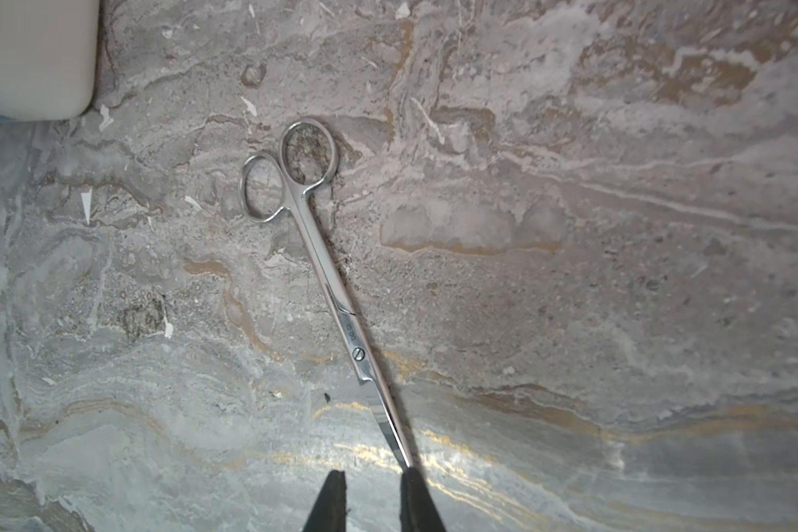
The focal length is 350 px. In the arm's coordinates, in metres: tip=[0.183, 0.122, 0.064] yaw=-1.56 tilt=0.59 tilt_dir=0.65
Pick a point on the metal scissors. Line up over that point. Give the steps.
Metal scissors: at (297, 191)
Where the gripper would land: (416, 417)
Offset right in the picture ≈ -0.052 m
Offset up in the picture ≈ 0.092 m
Picture right, in the arm's axes = (cos(yaw), sin(yaw)) = (cos(-1.56), sin(-1.56)) = (0.011, -1.000)
Picture up, in the arm's axes = (-sin(yaw), cos(yaw)) = (1.000, 0.011)
Move = offset right · picture right + offset up · picture up = -0.052 · (0.011, -1.000) + 0.092 · (1.000, 0.011) = (0.091, 0.053) m
Target = tip + move = (0.183, 0.122) + (0.091, 0.053) = (0.274, 0.175) m
Length of the move = √(0.091² + 0.053²) = 0.105 m
Lined up before moving (within 0.02 m)? 0.105 ≥ 0.02, so no
